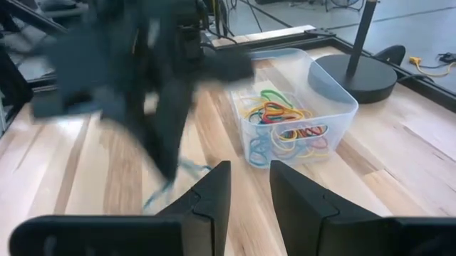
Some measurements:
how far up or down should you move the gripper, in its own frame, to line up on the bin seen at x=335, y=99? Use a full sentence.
The gripper's vertical error to the bin seen at x=335, y=99, expressed in its own frame, is 2.6 cm down.
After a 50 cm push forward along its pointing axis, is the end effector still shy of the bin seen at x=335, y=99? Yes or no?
No.
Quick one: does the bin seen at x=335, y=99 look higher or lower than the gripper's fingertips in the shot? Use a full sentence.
In the shot, the bin seen at x=335, y=99 appears higher than the gripper's fingertips.
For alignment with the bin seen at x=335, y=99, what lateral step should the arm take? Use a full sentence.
The off-center distance of the bin seen at x=335, y=99 from the gripper centerline is 15.1 cm to the right.
